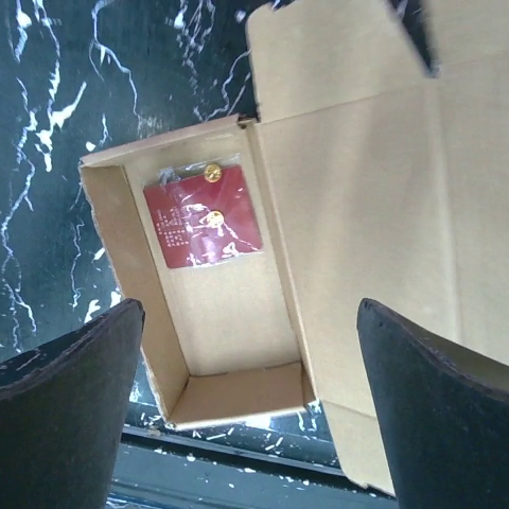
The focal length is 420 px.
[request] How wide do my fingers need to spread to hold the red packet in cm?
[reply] That'd be about 7 cm.
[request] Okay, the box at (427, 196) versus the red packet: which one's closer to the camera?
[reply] Pretty sure it's the box.
